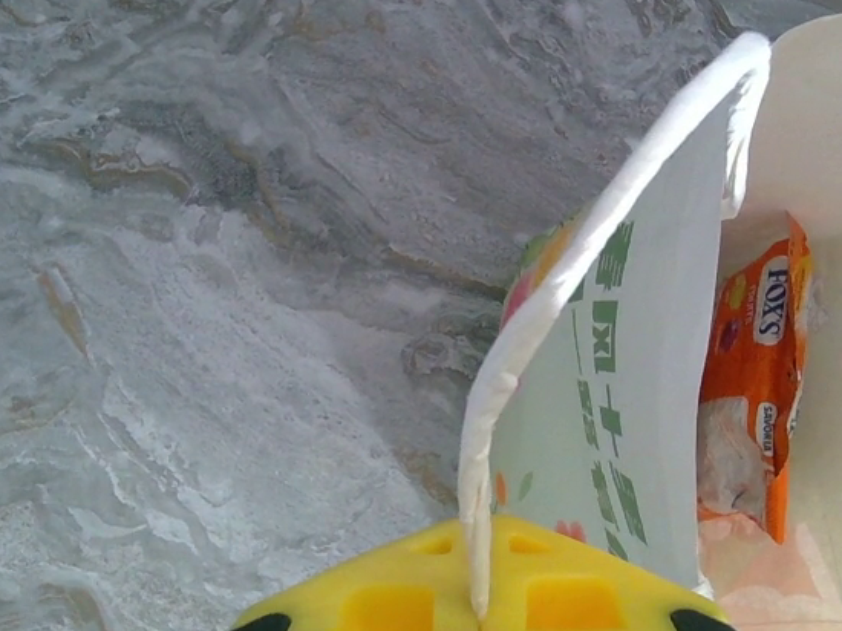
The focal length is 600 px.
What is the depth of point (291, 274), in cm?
34.7
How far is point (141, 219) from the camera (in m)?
0.330
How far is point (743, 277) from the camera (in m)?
0.284
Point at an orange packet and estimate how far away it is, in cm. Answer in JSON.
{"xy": [757, 351], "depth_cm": 25.7}
